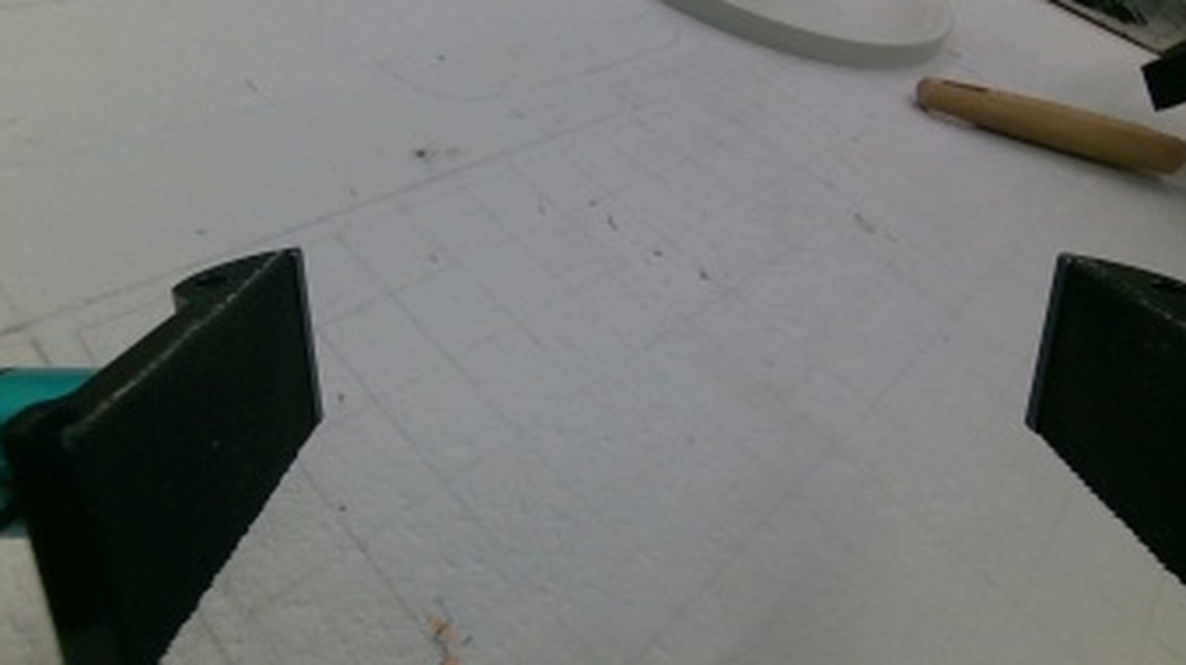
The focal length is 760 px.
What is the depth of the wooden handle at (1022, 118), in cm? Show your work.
Actual size ≈ 12.8 cm
Endpoints: (916, 92), (1184, 159)
Size in the image = √((1184 - 916)² + (159 - 92)²) = 276 px
Depth = focal length × actual size / size in the image = 760 × 12.8 / 276 = 35.2 cm
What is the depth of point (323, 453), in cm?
14.9
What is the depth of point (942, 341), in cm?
22.8
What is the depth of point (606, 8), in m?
0.35
